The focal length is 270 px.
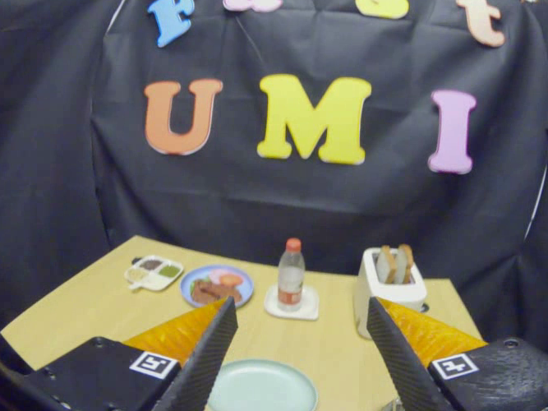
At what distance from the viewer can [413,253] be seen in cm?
83.8

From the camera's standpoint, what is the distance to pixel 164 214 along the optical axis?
98.3cm

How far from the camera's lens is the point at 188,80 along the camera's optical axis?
0.820 metres

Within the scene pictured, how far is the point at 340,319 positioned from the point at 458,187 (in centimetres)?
61.8

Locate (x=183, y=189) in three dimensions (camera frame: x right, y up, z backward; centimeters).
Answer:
(-33.7, 6.3, -94.3)

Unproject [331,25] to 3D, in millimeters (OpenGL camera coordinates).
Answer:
(169, 683, -667)

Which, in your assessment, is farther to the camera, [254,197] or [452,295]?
[254,197]

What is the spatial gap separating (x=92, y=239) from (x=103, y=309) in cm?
61.6

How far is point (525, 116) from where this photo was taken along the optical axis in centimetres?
55.4

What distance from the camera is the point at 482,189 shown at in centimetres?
69.8

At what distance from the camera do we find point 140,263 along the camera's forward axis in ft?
2.441

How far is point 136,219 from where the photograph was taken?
1.025 meters

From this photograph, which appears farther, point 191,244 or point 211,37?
point 191,244

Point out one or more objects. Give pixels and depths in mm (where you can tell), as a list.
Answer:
- bottle [290,274]: 566 mm
- small white compartment tray [154,272]: 714 mm
- white toaster [392,293]: 448 mm
- wooden table [341,364]: 437 mm
- pale green plate [262,394]

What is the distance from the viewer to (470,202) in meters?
0.726

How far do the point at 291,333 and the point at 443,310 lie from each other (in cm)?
41.0

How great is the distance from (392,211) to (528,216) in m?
0.585
